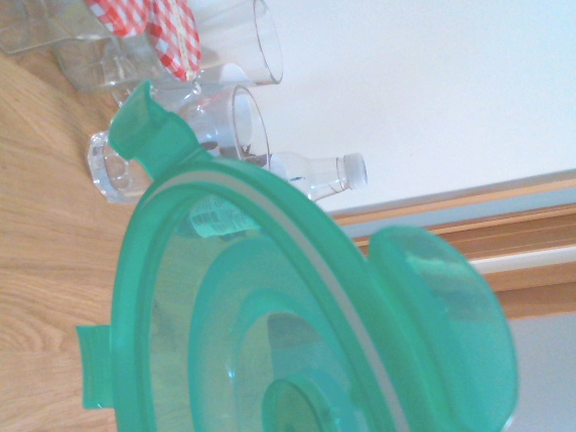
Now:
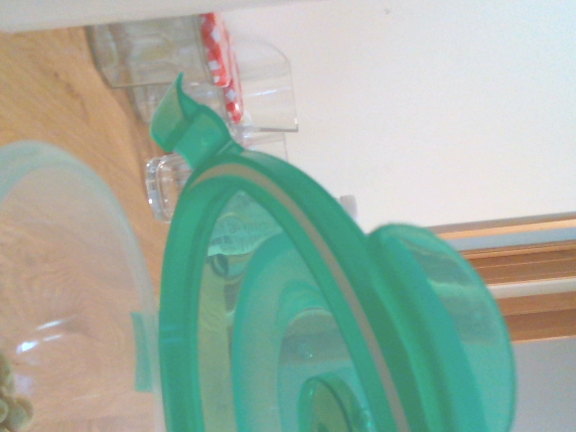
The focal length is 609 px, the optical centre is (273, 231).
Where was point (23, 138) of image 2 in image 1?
out of view
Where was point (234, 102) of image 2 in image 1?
[168, 54]
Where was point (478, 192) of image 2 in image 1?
[551, 138]
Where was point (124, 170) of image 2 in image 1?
[40, 149]
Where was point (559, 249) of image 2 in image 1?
out of view
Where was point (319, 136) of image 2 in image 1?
[340, 88]
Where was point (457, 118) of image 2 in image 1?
[504, 49]
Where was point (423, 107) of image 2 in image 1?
[457, 40]
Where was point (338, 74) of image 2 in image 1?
[343, 11]
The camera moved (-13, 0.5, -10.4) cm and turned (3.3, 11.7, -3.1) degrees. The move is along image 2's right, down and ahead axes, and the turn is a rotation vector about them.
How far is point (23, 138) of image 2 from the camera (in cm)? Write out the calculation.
Same point in image 1: out of view, so can't triangulate
Depth ≈ 34.5 cm
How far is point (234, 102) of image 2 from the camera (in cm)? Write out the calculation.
Same point in image 1: (168, 54)
Lens distortion: small
Corrected for the turn = (168, 54) rotated by (-3.3, -11.7, 3.1) degrees = (46, 74)
Disparity in x = 46 - 234 = -188 px
Pixels from centre = 46 - 273 = -227 px
Depth = (focal length * move right - pixels from centre * move ahead) / disparity = (609 * (-13) - (-227) * (-10.4)) / (-188) = (-7917 - 2360.8) / (-188) = -10277.8 / (-188) = 54.7 cm
